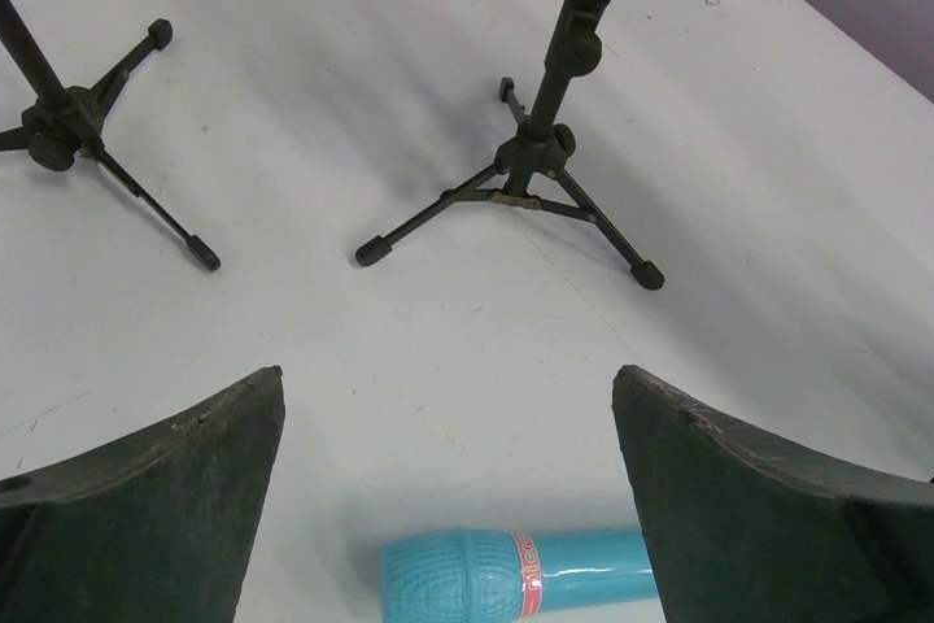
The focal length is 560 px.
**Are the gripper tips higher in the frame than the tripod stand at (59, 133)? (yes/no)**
no

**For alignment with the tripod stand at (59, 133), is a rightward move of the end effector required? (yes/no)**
no

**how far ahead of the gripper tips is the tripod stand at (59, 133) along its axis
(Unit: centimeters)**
21

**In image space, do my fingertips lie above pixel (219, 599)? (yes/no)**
yes

